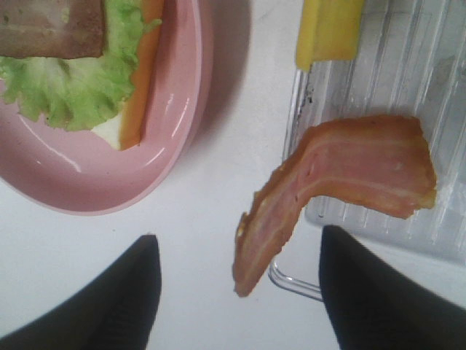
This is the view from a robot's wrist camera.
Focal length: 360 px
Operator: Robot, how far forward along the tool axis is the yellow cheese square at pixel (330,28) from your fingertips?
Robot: The yellow cheese square at pixel (330,28) is 0.048 metres ahead.
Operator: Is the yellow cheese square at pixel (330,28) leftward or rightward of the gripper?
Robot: Right, as far as I can tell.
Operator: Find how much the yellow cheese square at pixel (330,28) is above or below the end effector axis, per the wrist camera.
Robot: Around 0.070 metres up, I think.
